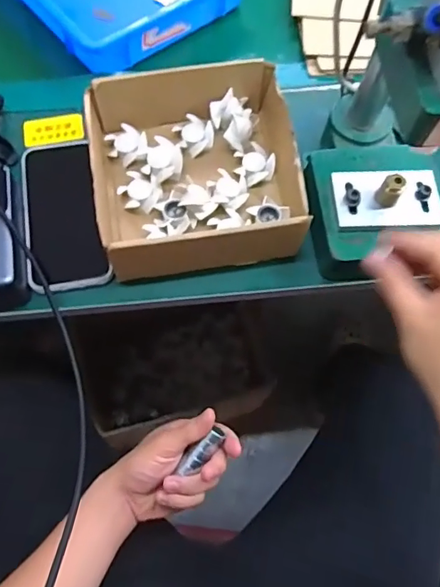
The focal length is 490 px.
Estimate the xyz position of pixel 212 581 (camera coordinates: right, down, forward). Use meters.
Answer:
(-0.007, 0.262, 0.447)

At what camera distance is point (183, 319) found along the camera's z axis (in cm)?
118.2

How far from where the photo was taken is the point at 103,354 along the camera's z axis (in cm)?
105.3

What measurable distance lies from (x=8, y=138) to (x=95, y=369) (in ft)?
1.929

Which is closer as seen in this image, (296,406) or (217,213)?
(217,213)

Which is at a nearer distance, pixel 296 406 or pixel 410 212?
pixel 410 212

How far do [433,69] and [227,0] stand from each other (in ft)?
1.268

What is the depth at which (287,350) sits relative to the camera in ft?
3.826

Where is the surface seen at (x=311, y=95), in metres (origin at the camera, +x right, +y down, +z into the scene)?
(0.111, -0.242, 0.593)

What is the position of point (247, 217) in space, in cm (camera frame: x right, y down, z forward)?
(2.8, -8.0, 50.7)

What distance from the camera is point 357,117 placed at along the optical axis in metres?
0.502

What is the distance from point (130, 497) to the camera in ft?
1.536

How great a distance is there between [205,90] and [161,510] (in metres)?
0.442

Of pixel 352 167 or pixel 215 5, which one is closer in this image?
pixel 352 167

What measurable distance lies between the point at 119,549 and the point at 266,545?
0.142 metres

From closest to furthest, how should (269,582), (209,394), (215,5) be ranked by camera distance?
1. (269,582)
2. (215,5)
3. (209,394)

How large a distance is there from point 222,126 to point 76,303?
0.247 m

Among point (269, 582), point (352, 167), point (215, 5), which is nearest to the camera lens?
point (269, 582)

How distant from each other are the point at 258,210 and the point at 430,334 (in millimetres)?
208

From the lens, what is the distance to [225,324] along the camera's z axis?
114.0cm

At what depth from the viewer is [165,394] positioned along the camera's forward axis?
111.4 centimetres

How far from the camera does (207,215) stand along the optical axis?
49.7 cm

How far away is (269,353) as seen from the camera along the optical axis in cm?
112.4
